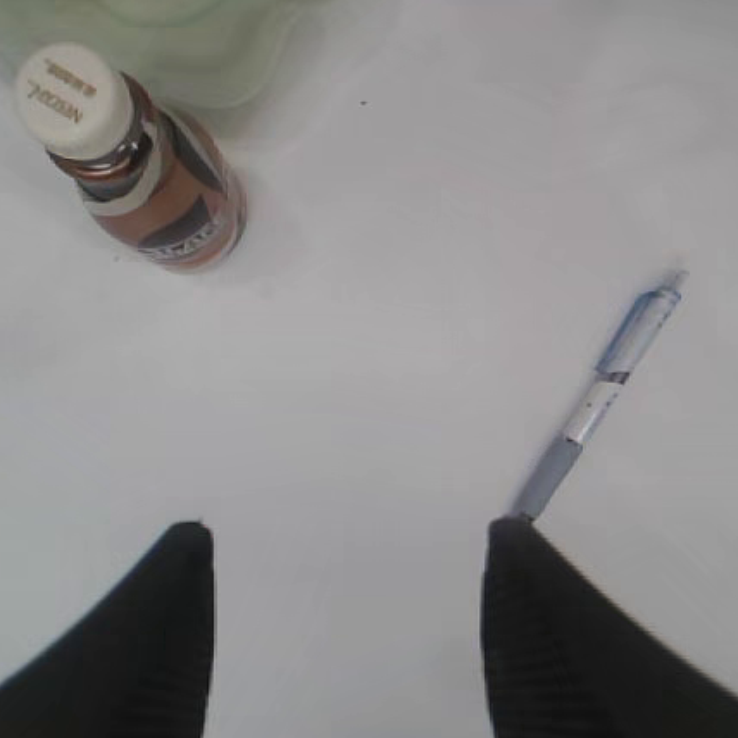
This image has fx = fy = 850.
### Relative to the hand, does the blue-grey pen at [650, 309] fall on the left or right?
Right.

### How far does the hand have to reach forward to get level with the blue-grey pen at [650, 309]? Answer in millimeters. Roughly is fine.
274 millimetres.

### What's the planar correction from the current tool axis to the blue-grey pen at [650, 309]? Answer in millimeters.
Right: 142 millimetres, then down: 47 millimetres.

